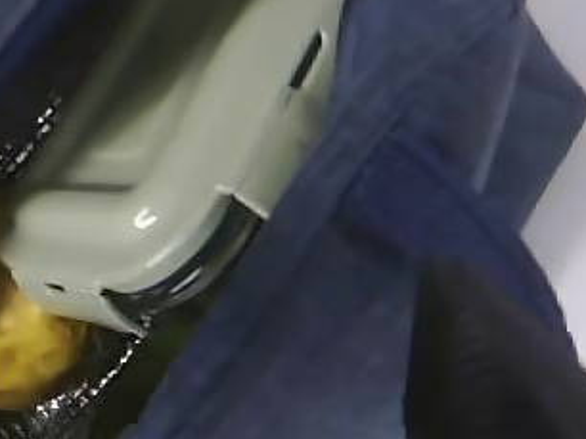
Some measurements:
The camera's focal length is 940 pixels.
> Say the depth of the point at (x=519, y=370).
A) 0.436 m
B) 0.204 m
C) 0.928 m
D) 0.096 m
D
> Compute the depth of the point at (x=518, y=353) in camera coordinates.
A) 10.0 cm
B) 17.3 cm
A
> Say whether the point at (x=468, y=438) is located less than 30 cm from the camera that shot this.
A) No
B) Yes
B
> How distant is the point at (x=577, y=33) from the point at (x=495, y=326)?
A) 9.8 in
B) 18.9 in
A
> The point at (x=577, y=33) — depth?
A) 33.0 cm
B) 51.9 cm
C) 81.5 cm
A
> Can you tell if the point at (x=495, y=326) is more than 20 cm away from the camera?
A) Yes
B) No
B
